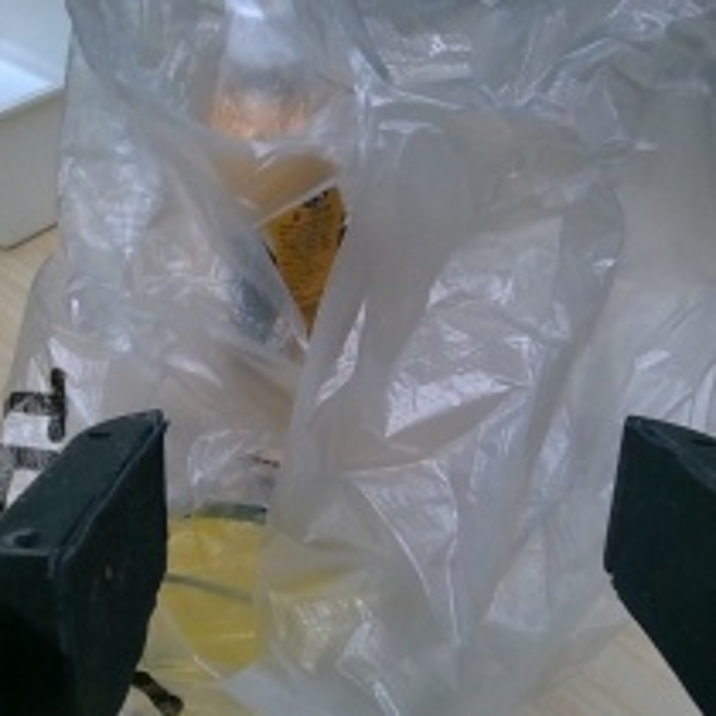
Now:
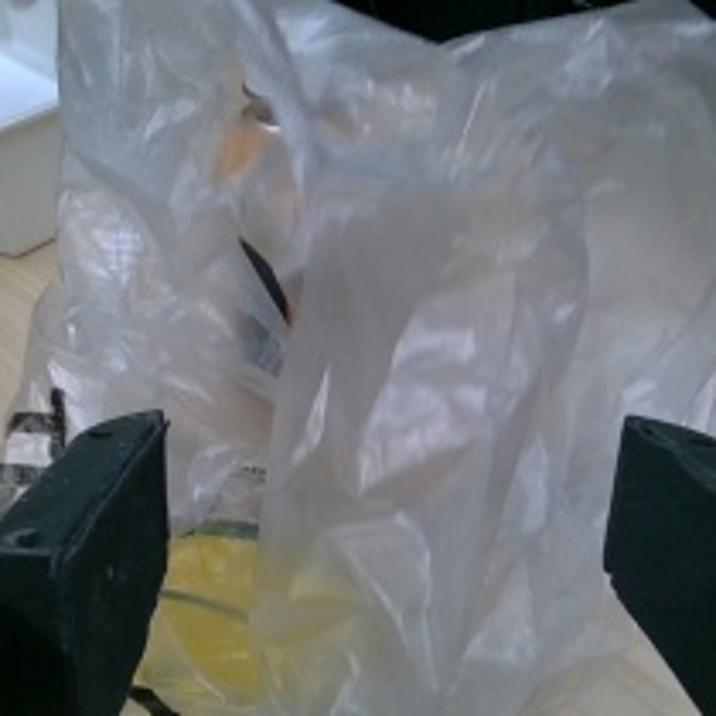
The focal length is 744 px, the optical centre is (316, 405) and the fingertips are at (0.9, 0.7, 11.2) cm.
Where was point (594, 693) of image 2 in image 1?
[602, 661]
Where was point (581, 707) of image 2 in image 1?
[588, 675]
